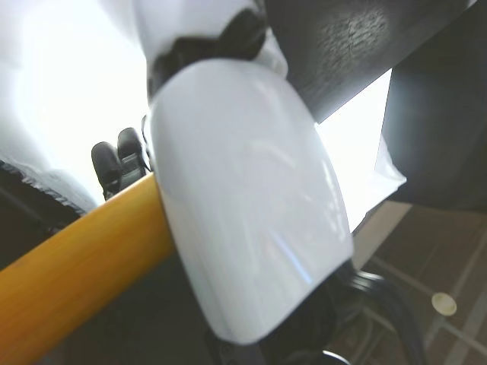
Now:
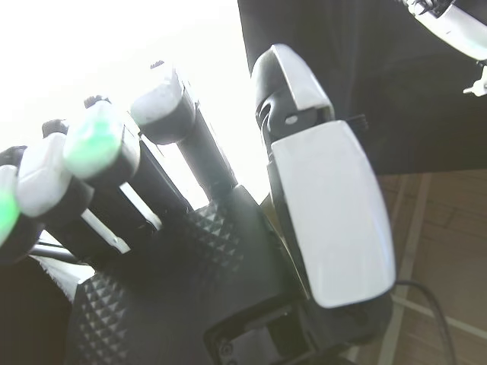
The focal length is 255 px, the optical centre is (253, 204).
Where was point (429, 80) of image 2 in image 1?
out of view
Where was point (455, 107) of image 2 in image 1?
out of view
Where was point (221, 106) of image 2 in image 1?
[351, 140]
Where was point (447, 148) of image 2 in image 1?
out of view
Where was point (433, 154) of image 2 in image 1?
out of view
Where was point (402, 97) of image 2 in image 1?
out of view
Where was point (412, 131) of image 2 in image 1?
out of view
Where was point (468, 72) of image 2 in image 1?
out of view
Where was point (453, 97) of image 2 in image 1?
out of view
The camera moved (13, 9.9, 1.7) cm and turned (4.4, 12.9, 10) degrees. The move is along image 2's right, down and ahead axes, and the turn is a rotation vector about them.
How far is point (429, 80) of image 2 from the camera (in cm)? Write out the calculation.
Same point in image 1: out of view, so can't triangulate
Depth ~ 80.0 cm
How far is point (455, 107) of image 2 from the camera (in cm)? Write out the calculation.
Same point in image 1: out of view, so can't triangulate
Depth ~ 85.9 cm
